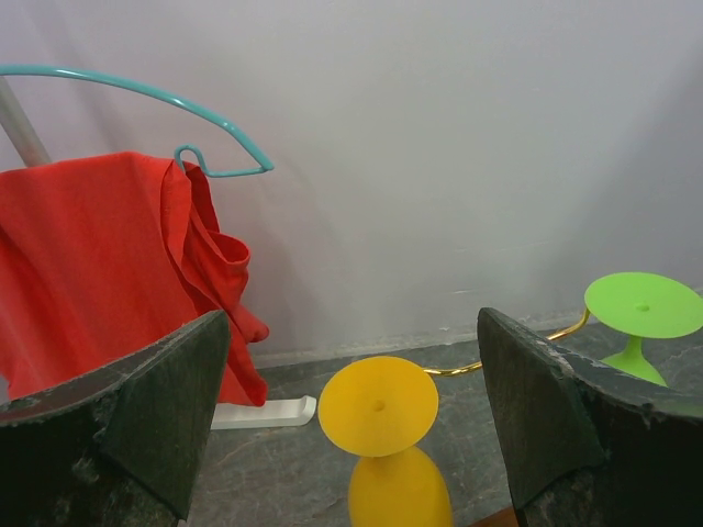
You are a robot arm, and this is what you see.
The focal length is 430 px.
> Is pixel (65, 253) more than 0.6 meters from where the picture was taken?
No.
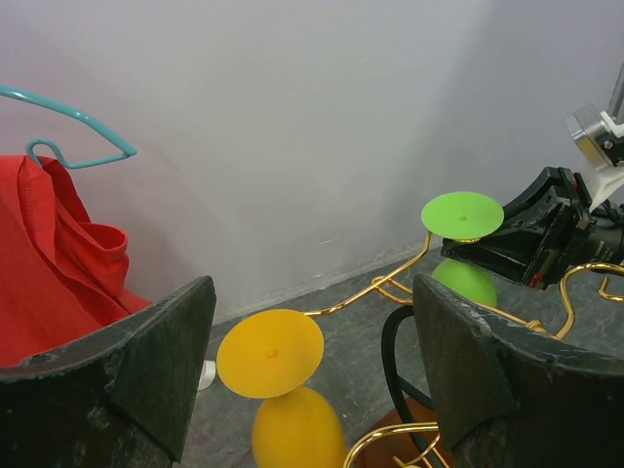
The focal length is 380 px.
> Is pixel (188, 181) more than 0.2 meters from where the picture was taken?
Yes.
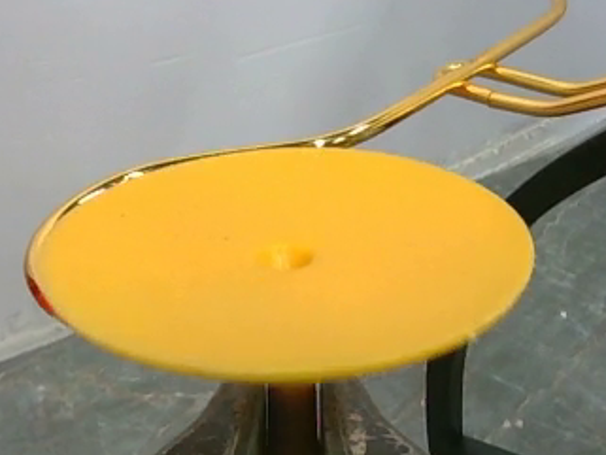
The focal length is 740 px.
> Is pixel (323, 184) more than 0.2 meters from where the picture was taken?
No.
